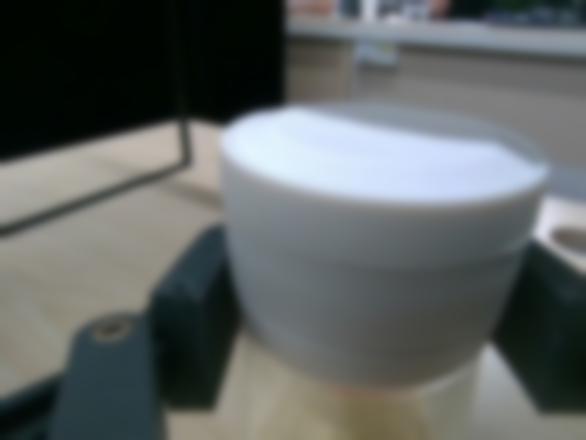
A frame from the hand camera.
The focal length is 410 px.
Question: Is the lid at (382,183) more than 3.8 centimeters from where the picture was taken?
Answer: Yes

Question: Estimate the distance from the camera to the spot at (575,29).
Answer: Approx. 124.3 centimeters

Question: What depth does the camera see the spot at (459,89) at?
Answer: Approx. 143.0 centimeters

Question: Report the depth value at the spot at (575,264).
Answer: Approx. 28.1 centimeters

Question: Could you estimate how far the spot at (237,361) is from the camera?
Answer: Approx. 20.8 centimeters

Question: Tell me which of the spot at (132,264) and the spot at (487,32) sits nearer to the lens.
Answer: The spot at (132,264)

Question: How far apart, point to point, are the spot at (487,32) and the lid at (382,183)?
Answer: Approx. 150.0 centimeters

